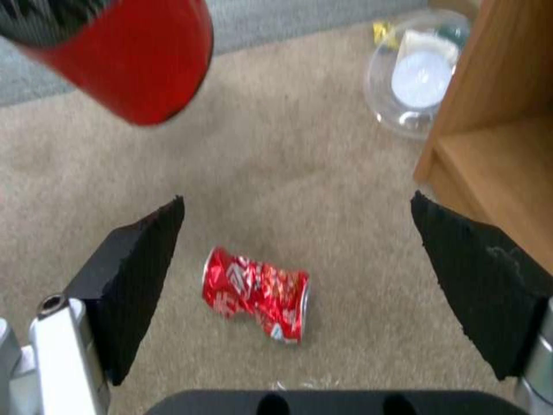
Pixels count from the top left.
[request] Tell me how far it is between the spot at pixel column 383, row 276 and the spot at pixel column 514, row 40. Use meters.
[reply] Around 0.244 meters.
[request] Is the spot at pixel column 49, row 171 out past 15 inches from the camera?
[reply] Yes.
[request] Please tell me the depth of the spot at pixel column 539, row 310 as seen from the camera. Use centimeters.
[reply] Around 6.9 centimeters.
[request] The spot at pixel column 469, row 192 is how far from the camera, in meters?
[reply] Around 0.336 meters.
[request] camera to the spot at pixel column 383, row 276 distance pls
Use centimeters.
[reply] Around 36.7 centimeters.
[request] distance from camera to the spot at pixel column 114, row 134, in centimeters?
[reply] Around 50.7 centimeters.
